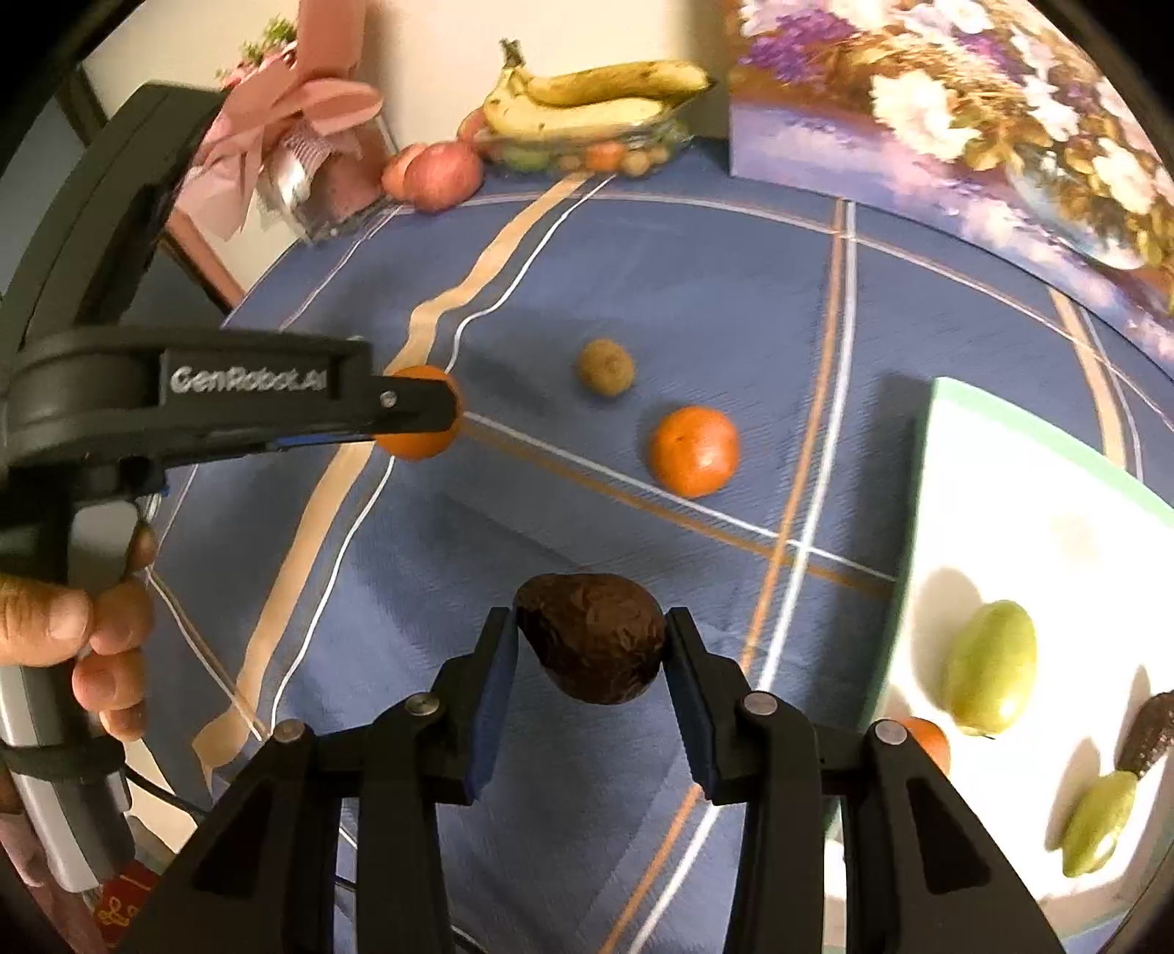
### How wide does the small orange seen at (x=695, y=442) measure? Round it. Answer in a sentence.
Measured across, the small orange seen at (x=695, y=442) comes to 0.03 m.

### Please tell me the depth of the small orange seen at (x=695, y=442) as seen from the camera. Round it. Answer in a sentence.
Along the camera's viewing axis, the small orange seen at (x=695, y=442) is 0.16 m out.

